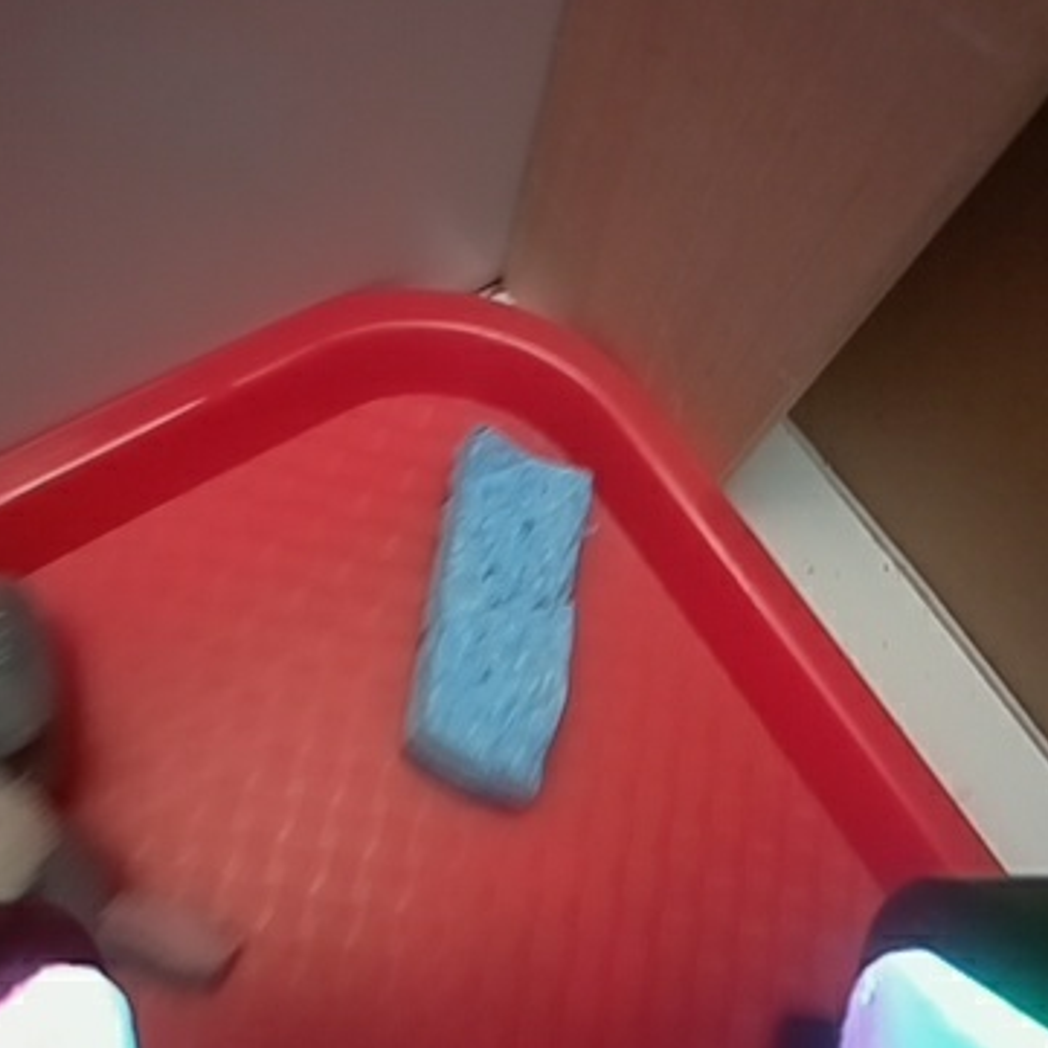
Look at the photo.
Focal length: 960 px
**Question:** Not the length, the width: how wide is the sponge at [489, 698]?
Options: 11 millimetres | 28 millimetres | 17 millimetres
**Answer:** 28 millimetres

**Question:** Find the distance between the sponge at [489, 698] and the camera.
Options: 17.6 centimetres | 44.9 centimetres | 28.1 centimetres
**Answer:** 17.6 centimetres

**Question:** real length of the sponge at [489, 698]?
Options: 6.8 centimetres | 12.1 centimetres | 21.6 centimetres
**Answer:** 6.8 centimetres

